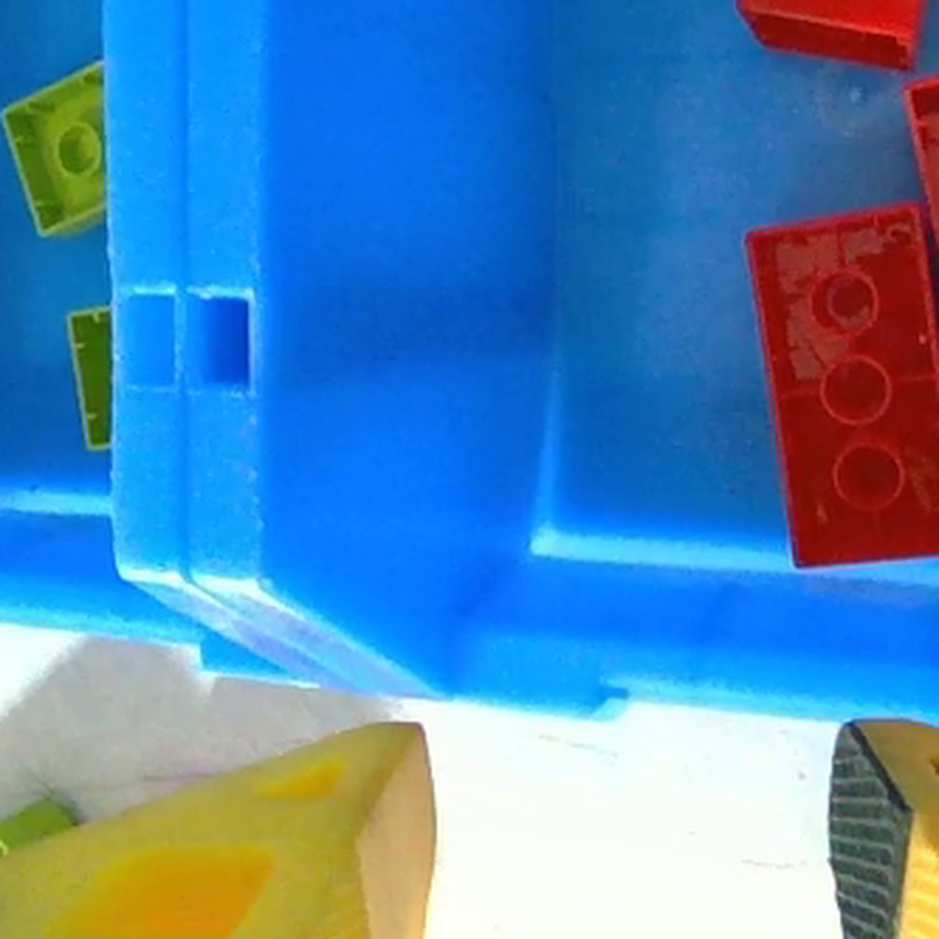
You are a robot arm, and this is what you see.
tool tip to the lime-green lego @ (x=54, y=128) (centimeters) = 23.3
